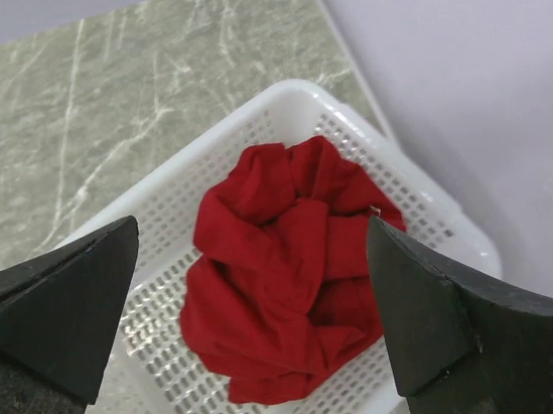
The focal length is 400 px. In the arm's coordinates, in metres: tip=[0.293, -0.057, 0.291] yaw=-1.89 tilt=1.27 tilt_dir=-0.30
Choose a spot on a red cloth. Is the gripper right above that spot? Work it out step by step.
Red cloth: pixel (279, 311)
Going straight down, the gripper lands at: (274, 288)
Error right in the picture ≈ 0.003 m
Error up in the picture ≈ -0.017 m
Picture right, in the arm's axes = (cos(yaw), sin(yaw)) = (cos(-1.89), sin(-1.89)) = (-0.314, -0.949)
Picture up, in the arm's axes = (-sin(yaw), cos(yaw)) = (0.949, -0.314)
Move = error right · picture right + error up · picture up = 0.003 · (-0.314, -0.949) + (-0.017) · (0.949, -0.314) = (-0.017, 0.002) m
New position = tip + move = (0.293, -0.057) + (-0.017, 0.002) = (0.276, -0.055) m
Distance to move = √((-0.017)² + 0.002²) = 0.017 m
Lined up (within 0.02 m)? 0.017 < 0.02, so yes
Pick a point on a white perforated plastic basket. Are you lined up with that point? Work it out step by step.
White perforated plastic basket: pixel (156, 382)
Going straight down, the gripper lands at: (274, 288)
Error right in the picture ≈ -0.123 m
Error up in the picture ≈ -0.077 m
Picture right, in the arm's axes = (cos(yaw), sin(yaw)) = (cos(-1.89), sin(-1.89)) = (-0.314, -0.949)
Picture up, in the arm's axes = (-sin(yaw), cos(yaw)) = (0.949, -0.314)
Move = error right · picture right + error up · picture up = -0.123 · (-0.314, -0.949) + (-0.077) · (0.949, -0.314) = (-0.034, 0.141) m
New position = tip + move = (0.293, -0.057) + (-0.034, 0.141) = (0.259, 0.084) m
Distance to move = √((-0.034)² + 0.141²) = 0.145 m
Lined up (within 0.02 m)? 0.145 ≥ 0.02, so no
